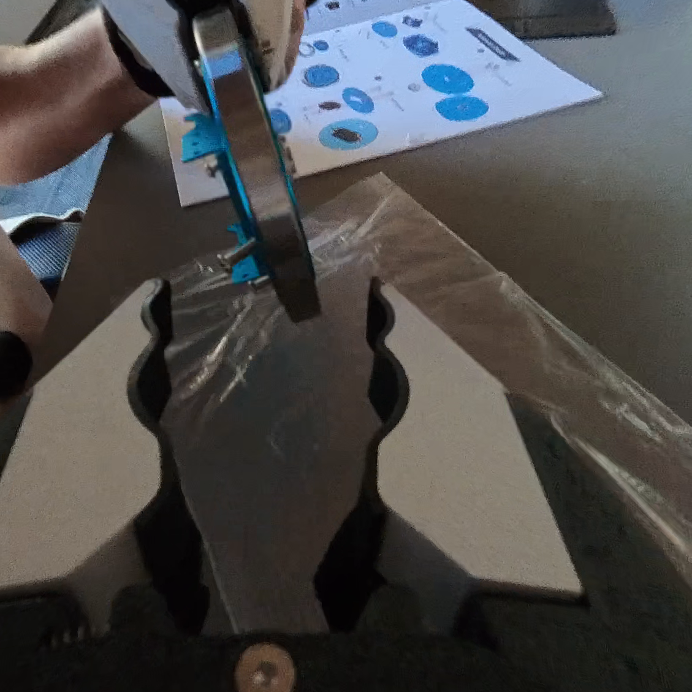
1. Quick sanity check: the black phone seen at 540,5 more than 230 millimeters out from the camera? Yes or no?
yes
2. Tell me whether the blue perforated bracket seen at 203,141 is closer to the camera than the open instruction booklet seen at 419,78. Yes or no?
yes
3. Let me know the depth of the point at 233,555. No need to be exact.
about 17 centimeters
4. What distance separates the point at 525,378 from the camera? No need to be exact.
about 21 centimeters
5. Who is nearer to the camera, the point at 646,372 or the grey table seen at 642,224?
the point at 646,372
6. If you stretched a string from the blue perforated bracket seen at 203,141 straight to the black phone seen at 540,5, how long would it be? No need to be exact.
about 45 centimeters
